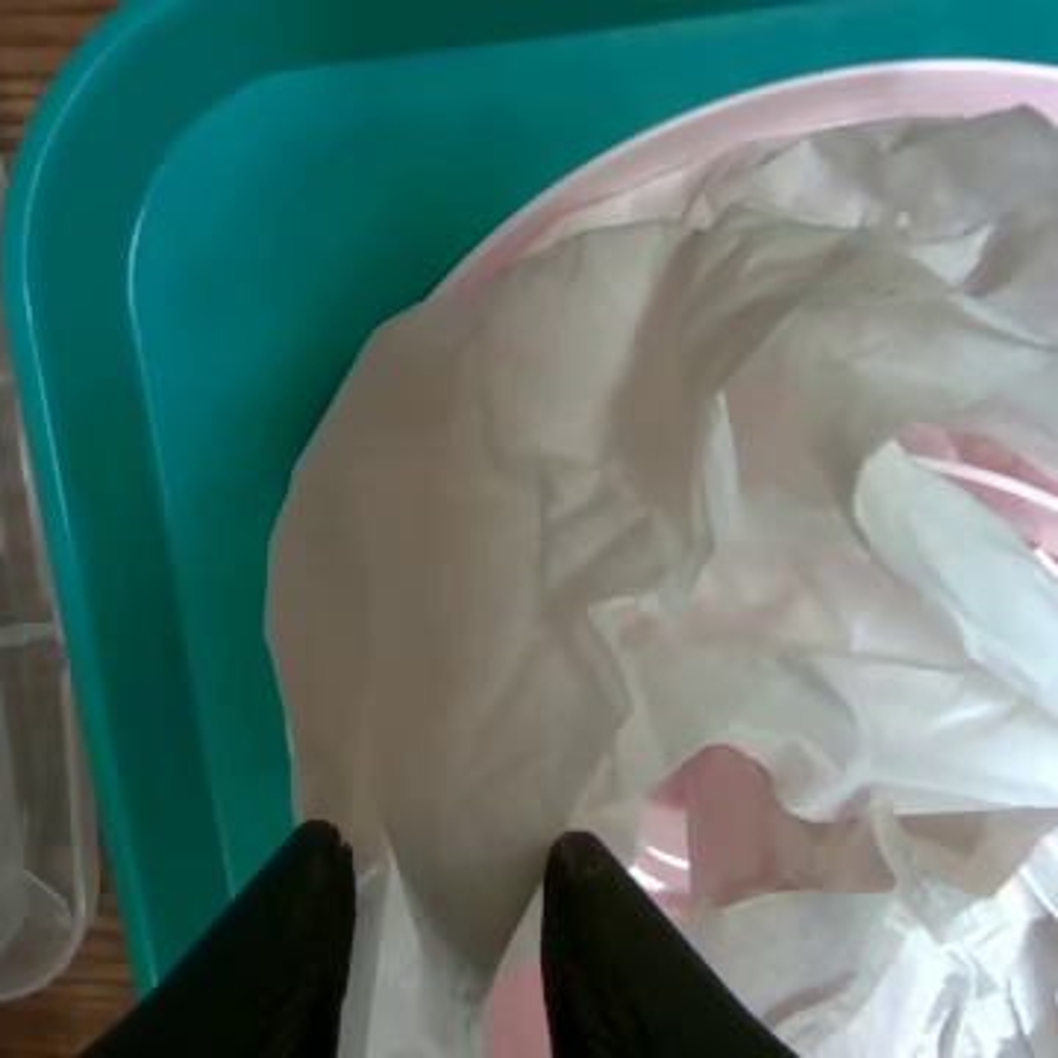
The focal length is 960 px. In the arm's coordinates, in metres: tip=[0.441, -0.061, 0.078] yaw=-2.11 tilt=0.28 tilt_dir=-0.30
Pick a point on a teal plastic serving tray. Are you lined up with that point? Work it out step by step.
Teal plastic serving tray: pixel (213, 351)
Spot straight below the gripper: (473, 641)
Offset right in the picture ≈ -0.046 m
Offset up in the picture ≈ 0.050 m
Picture right, in the arm's axes = (cos(yaw), sin(yaw)) = (cos(-2.11), sin(-2.11)) = (-0.513, -0.858)
Picture up, in the arm's axes = (-sin(yaw), cos(yaw)) = (0.858, -0.513)
Move = offset right · picture right + offset up · picture up = -0.046 · (-0.513, -0.858) + 0.050 · (0.858, -0.513) = (0.066, 0.014) m
Target = tip + move = (0.441, -0.061) + (0.066, 0.014) = (0.507, -0.047) m
Length of the move = √(0.066² + 0.014²) = 0.067 m
Lined up (within 0.02 m)? 0.067 ≥ 0.02, so no
